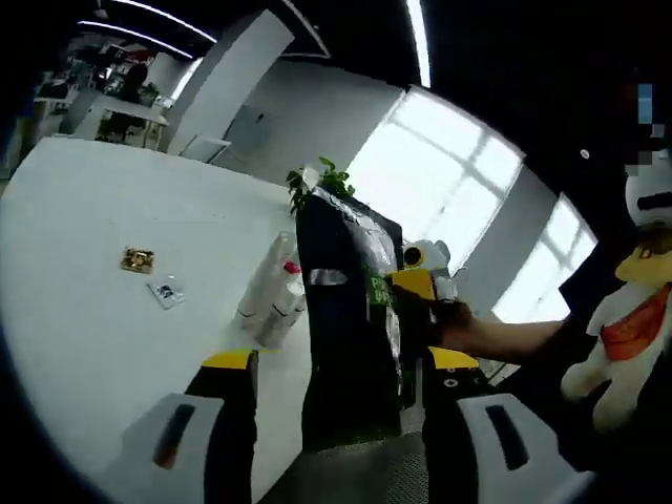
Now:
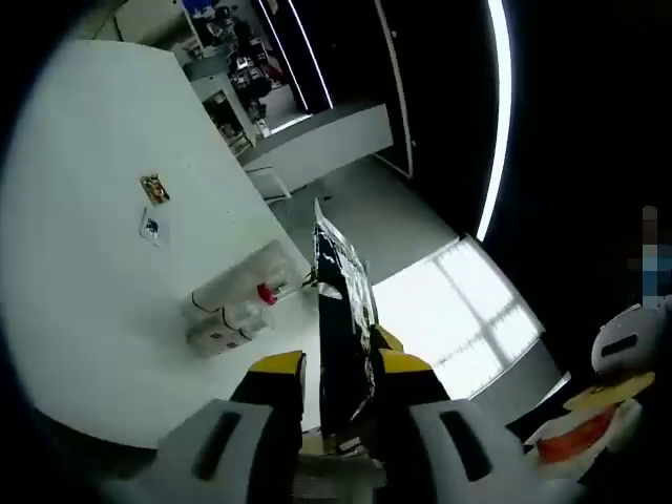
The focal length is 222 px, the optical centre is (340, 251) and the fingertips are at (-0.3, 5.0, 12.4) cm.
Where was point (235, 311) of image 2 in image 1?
[286, 301]
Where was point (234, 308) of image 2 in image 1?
[284, 299]
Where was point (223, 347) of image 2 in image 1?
[286, 330]
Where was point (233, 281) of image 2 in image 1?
[266, 278]
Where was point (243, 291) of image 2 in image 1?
[277, 279]
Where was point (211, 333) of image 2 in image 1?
[275, 328]
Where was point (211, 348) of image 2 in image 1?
[280, 337]
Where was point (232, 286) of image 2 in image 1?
[266, 281]
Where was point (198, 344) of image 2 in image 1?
[271, 341]
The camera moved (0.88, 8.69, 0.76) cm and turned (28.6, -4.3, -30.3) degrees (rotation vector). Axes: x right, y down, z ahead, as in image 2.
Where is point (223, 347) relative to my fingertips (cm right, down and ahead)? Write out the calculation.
Same point in image 1: (286, 330)
Lens distortion: too large to triangulate
Depth: about 26.0 cm
Right of the camera: about -16.6 cm
Down from the camera: about 13.5 cm
Offset = (right, down, depth) - fingertips = (-16.6, 13.5, 26.0) - (-0.3, 5.0, 12.4) = (-16.3, 8.5, 13.6) cm
Between the fingers? no
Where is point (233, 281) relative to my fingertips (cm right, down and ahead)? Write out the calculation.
Same point in image 1: (266, 278)
Lens distortion: small
With the camera's turn undone = (266, 278) rotated by (-28.6, 4.3, 30.3) degrees = (239, 353)
Disparity in y = 353 - 281 = 72 px
Pixels from centre = 353 - 251 = 102 px
Depth = (focal length * move down - pixels from centre * move ahead) / disparity = (222 * 8.69 - 102 * 0.76) / 72 = (1929.18 - 77.52) / 72 = 1851.66 / 72 = 25.7 cm
Right of the camera: about -13.6 cm
Down from the camera: about 3.9 cm
Offset = (right, down, depth) - fingertips = (-13.6, 3.9, 25.7) - (-0.3, 5.0, 12.4) = (-13.3, -1.1, 13.3) cm
Between the fingers? no
